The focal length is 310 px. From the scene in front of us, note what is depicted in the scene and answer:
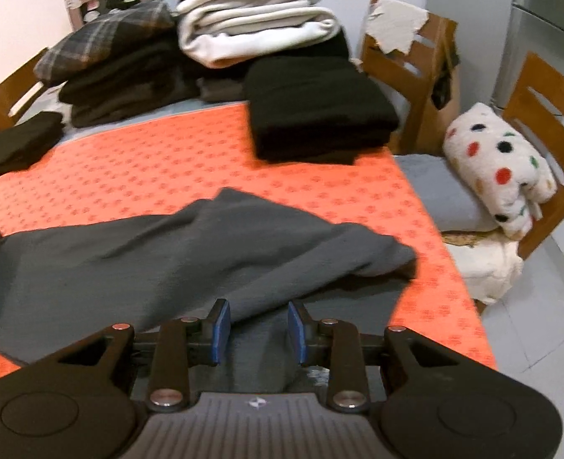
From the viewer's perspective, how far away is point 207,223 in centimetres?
20.6

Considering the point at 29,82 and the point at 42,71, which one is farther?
the point at 29,82

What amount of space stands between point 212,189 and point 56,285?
0.203 m

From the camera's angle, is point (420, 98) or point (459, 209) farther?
point (420, 98)

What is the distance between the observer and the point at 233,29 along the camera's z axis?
0.414m

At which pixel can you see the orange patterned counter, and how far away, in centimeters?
(167,168), 37.2 centimeters

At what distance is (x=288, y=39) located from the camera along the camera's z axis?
41.2 cm

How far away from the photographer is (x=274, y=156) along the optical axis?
354mm

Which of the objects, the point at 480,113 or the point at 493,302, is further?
the point at 493,302

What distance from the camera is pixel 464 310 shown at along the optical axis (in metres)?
0.234

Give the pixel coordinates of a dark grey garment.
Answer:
(167, 252)

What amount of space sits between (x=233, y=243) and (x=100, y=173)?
0.293m

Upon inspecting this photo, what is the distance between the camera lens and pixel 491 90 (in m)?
0.828

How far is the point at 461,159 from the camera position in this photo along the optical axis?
0.670 meters

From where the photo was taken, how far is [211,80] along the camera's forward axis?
1.533ft

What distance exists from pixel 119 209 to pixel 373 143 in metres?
0.318

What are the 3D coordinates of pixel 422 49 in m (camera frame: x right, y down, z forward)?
(0.454, -0.564, 0.791)

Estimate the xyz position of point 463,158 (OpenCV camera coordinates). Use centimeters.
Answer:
(45.3, -17.6, 66.3)

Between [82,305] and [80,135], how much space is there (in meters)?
0.379
